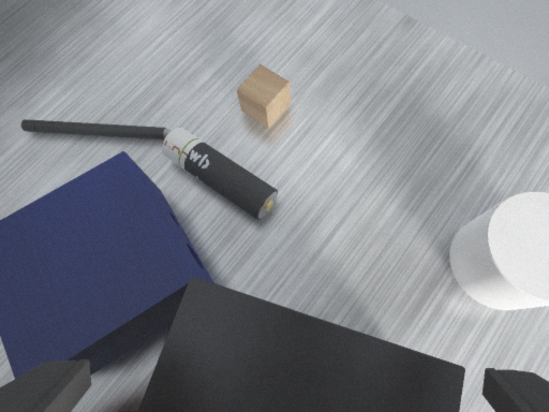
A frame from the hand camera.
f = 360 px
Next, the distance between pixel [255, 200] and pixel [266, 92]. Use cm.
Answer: 6.0
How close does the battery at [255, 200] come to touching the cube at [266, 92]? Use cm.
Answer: 3.1
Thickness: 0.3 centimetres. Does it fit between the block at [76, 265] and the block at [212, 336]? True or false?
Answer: true
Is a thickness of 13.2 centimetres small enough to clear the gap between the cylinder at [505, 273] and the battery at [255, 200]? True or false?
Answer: false
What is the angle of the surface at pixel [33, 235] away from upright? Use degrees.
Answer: 90
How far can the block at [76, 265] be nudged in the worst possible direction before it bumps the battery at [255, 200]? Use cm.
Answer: 1.6
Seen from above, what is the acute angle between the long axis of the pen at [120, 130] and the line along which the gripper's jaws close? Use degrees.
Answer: 5
